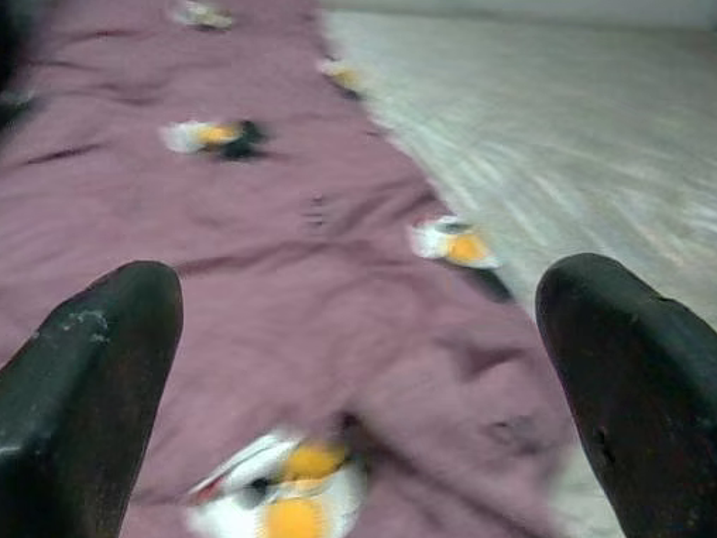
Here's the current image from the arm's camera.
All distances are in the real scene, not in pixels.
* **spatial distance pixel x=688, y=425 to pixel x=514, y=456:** 26.8 centimeters
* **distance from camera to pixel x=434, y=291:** 51.8 centimeters
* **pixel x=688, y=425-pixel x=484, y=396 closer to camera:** Pixel x=688, y=425
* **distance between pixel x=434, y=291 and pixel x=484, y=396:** 17.6 centimeters
